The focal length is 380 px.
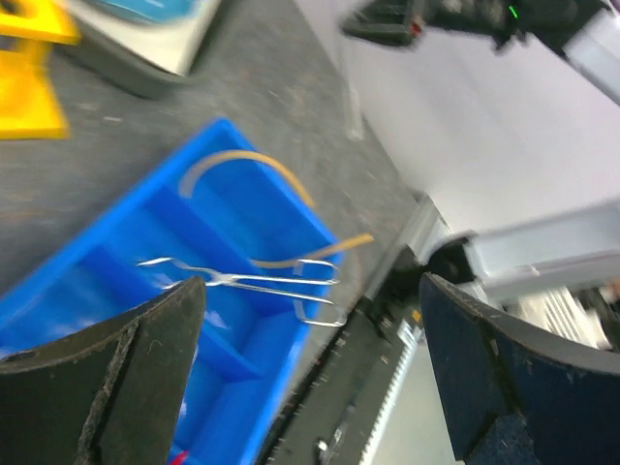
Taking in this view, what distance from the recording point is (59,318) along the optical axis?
293mm

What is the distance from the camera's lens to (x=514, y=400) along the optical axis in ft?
0.25

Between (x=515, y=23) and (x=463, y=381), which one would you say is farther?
(x=515, y=23)

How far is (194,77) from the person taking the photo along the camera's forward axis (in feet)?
1.30

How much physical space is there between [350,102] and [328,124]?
118mm

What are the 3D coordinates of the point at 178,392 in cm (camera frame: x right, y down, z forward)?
(-4.3, 5.0, 11.9)

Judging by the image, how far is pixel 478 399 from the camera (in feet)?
0.31

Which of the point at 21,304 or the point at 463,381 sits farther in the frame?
the point at 21,304

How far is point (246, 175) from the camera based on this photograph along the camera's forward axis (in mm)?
405

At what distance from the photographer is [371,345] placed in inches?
21.64

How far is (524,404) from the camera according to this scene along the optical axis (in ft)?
0.24

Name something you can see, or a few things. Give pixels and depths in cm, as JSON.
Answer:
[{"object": "tubing", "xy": [249, 155], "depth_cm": 38.2}, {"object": "bin", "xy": [107, 254], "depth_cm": 28.6}]

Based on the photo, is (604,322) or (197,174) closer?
(197,174)

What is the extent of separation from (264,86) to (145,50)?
209mm

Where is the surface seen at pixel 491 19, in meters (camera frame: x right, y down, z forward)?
(0.203, -0.246, 0.432)

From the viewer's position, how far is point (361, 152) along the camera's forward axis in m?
0.72

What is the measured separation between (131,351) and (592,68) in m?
0.50

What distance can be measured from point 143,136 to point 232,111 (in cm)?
14.2
